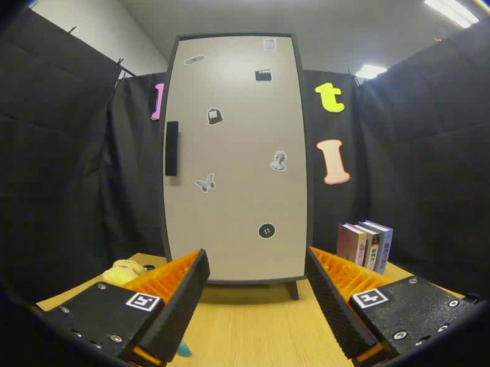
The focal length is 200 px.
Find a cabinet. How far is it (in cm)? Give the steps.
Location: (236, 157)
Edge pixels: (163, 159), (305, 158)
Apparent size = √((305 - 163)² + (159 - 158)²) = 142 px
Real size ≈ 33.8 cm
Distance = focal length · real size / apparent size = 200 · 33.8 / 142 = 47.6 cm
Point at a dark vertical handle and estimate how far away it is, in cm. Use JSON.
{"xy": [171, 148], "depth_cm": 44.8}
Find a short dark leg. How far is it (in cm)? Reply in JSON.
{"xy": [293, 289], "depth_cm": 54.6}
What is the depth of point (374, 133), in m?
1.07
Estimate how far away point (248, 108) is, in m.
0.49
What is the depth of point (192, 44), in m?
0.50
